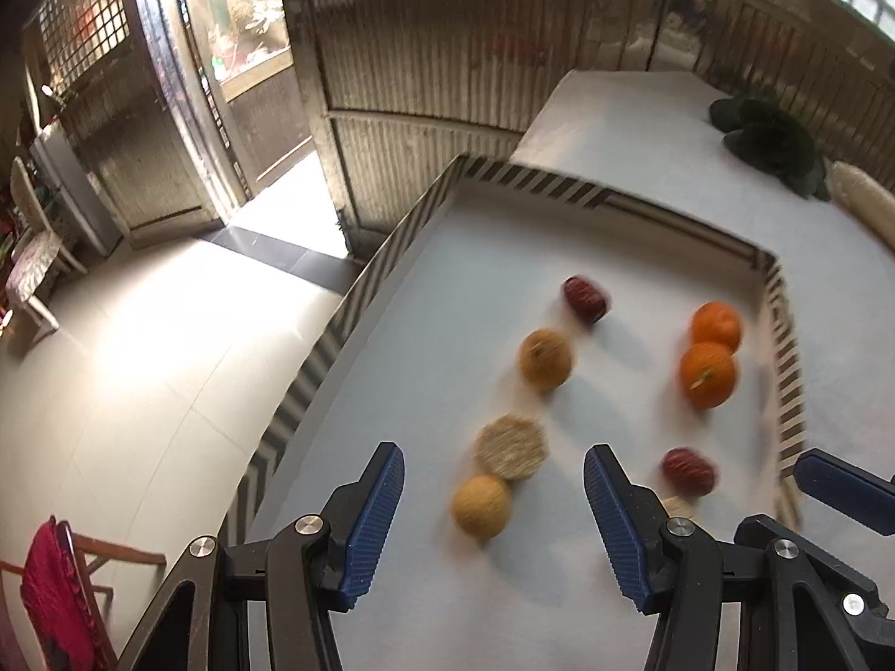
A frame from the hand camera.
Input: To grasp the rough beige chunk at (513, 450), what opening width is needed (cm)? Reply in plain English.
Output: In reality, the rough beige chunk at (513, 450) is 2.7cm wide.
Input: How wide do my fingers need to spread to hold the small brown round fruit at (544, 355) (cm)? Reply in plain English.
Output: To fit around the small brown round fruit at (544, 355), the fingers should spread 2.6cm.
